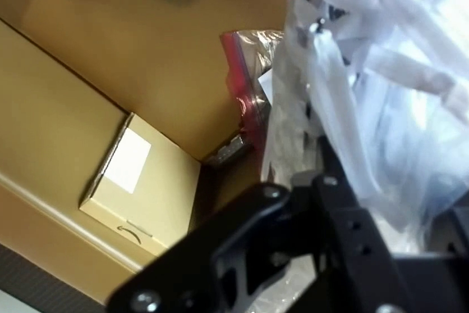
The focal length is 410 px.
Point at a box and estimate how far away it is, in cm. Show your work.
Pixel: (139, 198)
Edges: (104, 161), (191, 212)
Span in the image = sqrt((191 - 104)**2 + (212 - 161)**2) = 101 px
Actual span ~ 16.4 cm
Distance = focal length * actual span / span in the image = 410 * 16.4 / 101 = 66.6 cm
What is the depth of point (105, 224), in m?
0.574
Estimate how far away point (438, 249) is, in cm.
11.5
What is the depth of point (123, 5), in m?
0.630
